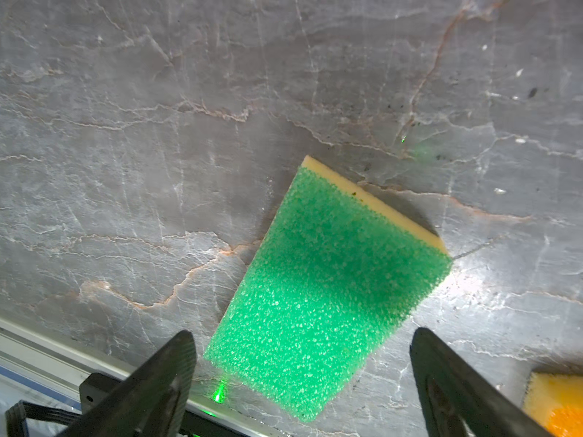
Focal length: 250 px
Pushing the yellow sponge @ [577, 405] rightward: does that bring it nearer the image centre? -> no
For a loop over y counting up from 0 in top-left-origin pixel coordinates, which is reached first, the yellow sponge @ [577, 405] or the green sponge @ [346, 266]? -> the green sponge
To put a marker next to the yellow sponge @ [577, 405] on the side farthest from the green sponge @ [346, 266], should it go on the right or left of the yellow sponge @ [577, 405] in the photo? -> right
